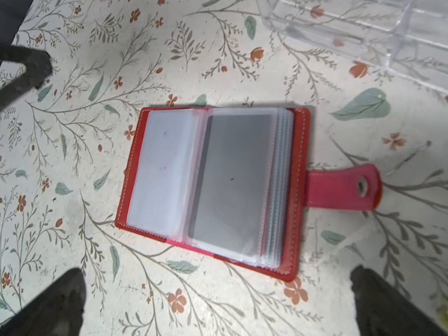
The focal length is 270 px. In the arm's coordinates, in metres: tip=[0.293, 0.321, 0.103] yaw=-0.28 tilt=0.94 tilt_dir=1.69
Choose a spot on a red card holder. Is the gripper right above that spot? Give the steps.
Red card holder: at (337, 189)
Where the gripper would land: (289, 269)
Gap right in the picture: about 0.033 m
Gap up in the picture: about 0.042 m
Picture right, in the arm's axes = (cos(yaw), sin(yaw)) = (cos(-0.28), sin(-0.28)) = (0.961, -0.276)
Picture up, in the arm's axes = (-sin(yaw), cos(yaw)) = (0.276, 0.961)
Move = gap right * picture right + gap up * picture up = 0.033 * (0.961, -0.276) + 0.042 * (0.276, 0.961) = (0.043, 0.031) m
Target = tip + move = (0.293, 0.321) + (0.043, 0.031) = (0.336, 0.352) m
Distance to move = sqrt(0.043^2 + 0.031^2) = 0.053 m
Lined up (within 0.02 m)? 0.053 >= 0.02, so no
